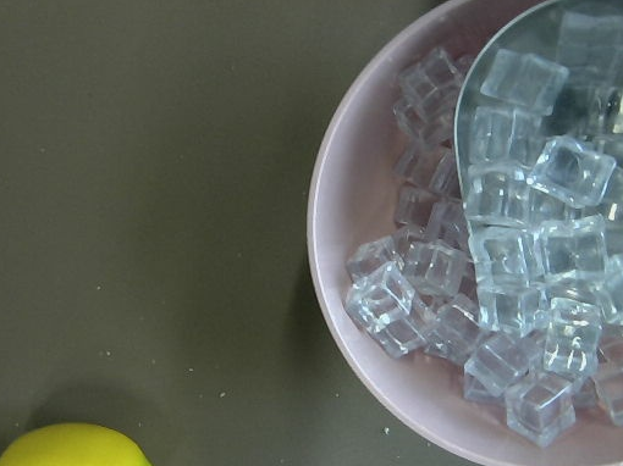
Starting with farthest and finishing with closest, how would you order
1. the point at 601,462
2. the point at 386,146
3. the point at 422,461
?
the point at 422,461 > the point at 386,146 > the point at 601,462

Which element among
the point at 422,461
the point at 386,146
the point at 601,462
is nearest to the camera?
the point at 601,462

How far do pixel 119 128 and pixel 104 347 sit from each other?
0.132 m

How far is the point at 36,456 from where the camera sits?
0.968 feet

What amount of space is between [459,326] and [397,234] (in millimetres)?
61

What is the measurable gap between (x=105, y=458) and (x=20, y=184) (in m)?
0.170

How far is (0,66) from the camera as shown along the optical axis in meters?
0.346

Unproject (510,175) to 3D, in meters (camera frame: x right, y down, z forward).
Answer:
(0.083, -0.024, 0.235)

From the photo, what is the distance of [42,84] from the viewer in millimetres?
344

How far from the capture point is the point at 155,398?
0.341 meters

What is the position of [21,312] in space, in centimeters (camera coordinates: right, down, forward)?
(-17.7, 4.9, 34.8)

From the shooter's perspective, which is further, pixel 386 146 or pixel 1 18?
pixel 1 18

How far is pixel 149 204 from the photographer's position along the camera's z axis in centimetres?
33.9

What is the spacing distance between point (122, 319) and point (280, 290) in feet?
0.320

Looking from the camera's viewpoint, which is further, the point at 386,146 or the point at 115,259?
the point at 115,259

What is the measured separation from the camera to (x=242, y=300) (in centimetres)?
33.5

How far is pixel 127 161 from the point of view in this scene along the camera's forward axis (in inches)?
13.38

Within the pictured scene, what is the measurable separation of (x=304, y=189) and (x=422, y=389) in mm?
131

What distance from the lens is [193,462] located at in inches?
13.39

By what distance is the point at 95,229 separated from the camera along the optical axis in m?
0.343

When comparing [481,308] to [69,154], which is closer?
[481,308]

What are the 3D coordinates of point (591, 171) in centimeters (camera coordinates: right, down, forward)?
(11.3, -2.5, 22.6)

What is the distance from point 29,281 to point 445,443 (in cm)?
26.1
